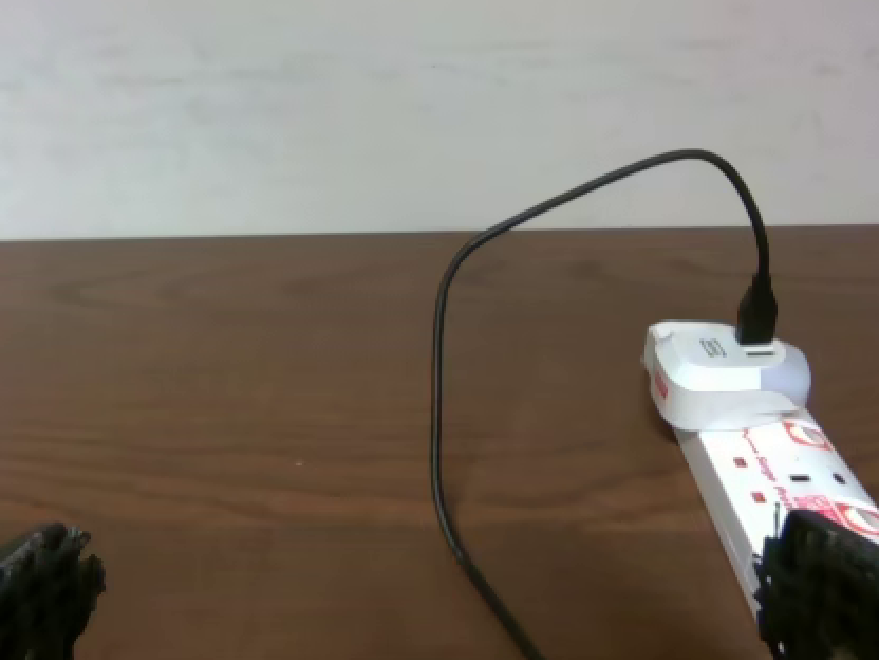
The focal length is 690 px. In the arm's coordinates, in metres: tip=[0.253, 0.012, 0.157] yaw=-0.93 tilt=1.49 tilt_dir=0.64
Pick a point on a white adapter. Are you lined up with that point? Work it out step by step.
White adapter: at (719, 362)
Where the gripper would land, going straight down: below the image
Offset right in the image ≈ 0.139 m
Offset up in the image ≈ 0.211 m
Image right, in the arm's axes = (cos(yaw), sin(yaw)) = (cos(-0.93), sin(-0.93)) = (0.598, -0.802)
Image up, in the arm's axes = (-sin(yaw), cos(yaw)) = (0.802, 0.598)
Move = offset right × image right + offset up × image up = 0.139 × (0.598, -0.802) + 0.211 × (0.802, 0.598) = (0.252, 0.015) m
Goal = tip + move = (0.253, 0.012) + (0.252, 0.015) = (0.505, 0.027) m
Distance to move = √(0.252² + 0.015²) = 0.252 m
Lined up (within 0.02 m)? 0.252 ≥ 0.02, so no
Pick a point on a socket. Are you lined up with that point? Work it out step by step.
Socket: at (780, 453)
Where the gripper would land, going straight down: below the image
Offset right in the image ≈ 0.155 m
Offset up in the image ≈ 0.175 m
Image right, in the arm's axes = (cos(yaw), sin(yaw)) = (cos(-0.93), sin(-0.93)) = (0.598, -0.802)
Image up, in the arm's axes = (-sin(yaw), cos(yaw)) = (0.802, 0.598)
Move = offset right × image right + offset up × image up = 0.155 × (0.598, -0.802) + 0.175 × (0.802, 0.598) = (0.233, -0.020) m
Goal = tip + move = (0.253, 0.012) + (0.233, -0.020) = (0.486, -0.008) m
Distance to move = √(0.233² + (-0.020)²) = 0.234 m
Lined up (within 0.02 m)? 0.234 ≥ 0.02, so no
